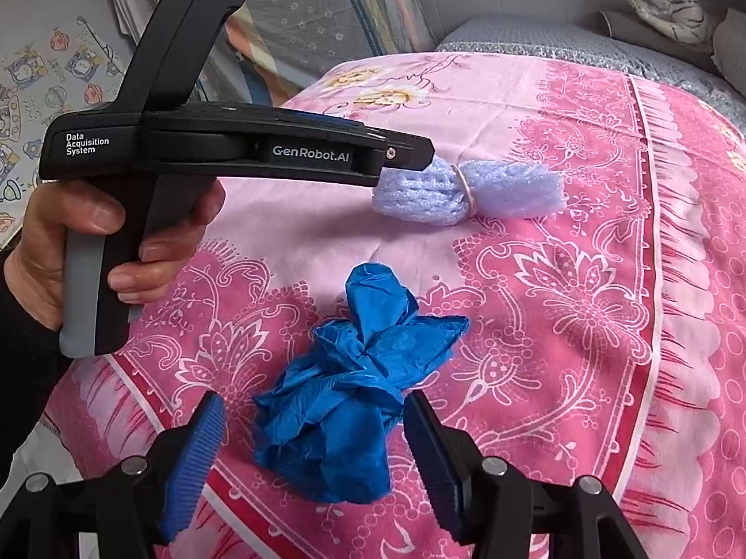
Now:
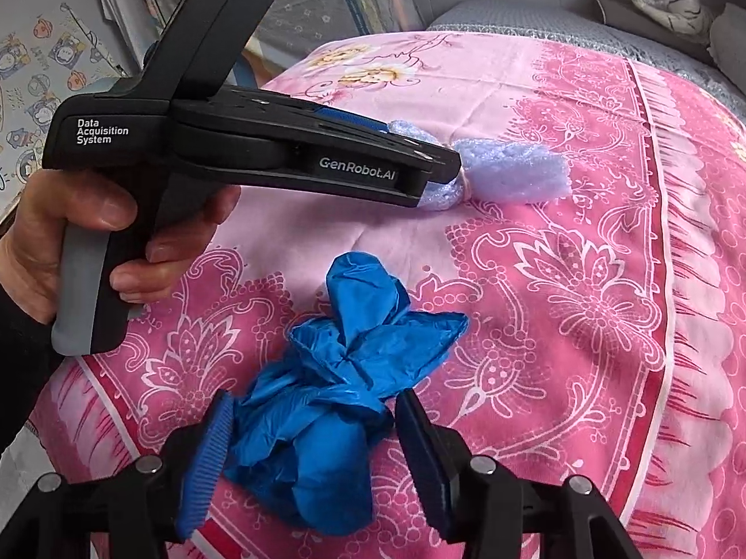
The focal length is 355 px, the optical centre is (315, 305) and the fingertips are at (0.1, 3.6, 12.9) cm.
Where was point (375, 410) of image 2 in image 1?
[391, 394]
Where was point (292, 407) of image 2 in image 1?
[319, 390]
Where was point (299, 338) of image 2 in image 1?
[324, 335]
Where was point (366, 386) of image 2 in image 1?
[382, 375]
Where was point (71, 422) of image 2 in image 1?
[101, 418]
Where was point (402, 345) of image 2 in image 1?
[412, 342]
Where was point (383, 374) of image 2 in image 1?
[396, 366]
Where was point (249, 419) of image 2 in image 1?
[280, 404]
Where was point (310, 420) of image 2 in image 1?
[334, 404]
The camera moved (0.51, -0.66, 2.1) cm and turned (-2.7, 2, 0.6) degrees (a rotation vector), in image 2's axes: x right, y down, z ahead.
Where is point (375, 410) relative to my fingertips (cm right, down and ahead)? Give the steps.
Same point in image 1: (391, 394)
Lens distortion: small
Corrected for the turn = (391, 394) rotated by (2.7, -2, -0.6) degrees = (378, 375)
Disparity in y = 375 − 410 = -35 px
Pixels from centre = 375 − 305 = 70 px
Depth = (focal length × move down − pixels from centre × move ahead) ÷ disparity = (355 × (-0.66) − 70 × 2.1) ÷ (-35) = (-234.3 − 147) ÷ (-35) = -381.3 ÷ (-35) = 10.9 cm
Right of the camera ≈ 1.9 cm
Down from the camera ≈ 3.4 cm
Offset = (right, down, depth) − fingertips = (1.9, 3.4, 10.9) − (0.1, 3.6, 12.9) = (1.8, -0.2, -2.0) cm
Between the fingers? yes
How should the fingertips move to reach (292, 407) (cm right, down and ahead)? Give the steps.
Same point in image 1: (319, 390)
Lens distortion: small
Corrected for the turn = (319, 390) rotated by (2.7, -2, -0.6) degrees = (307, 373)
Disparity in y = 373 − 407 = -34 px
Pixels from centre = 373 − 305 = 68 px
Depth = (focal length × move down − pixels from centre × move ahead) ÷ disparity = (355 × (-0.66) − 68 × 2.1) ÷ (-34) = (-234.3 − 142.8) ÷ (-34) = -377.1 ÷ (-34) = 11.1 cm
Right of the camera = (x − centre x) × depth ÷ focal length = (292 − 315) × 11.1 ÷ 355 = -0.7 cm
Down from the camera = (y − centre y) × depth ÷ focal length = (407 − 305) × 11.1 ÷ 355 = 3.2 cm
Offset = (right, down, depth) − fingertips = (-0.7, 3.2, 11.1) − (0.1, 3.6, 12.9) = (-0.8, -0.4, -1.8) cm
Between the fingers? yes
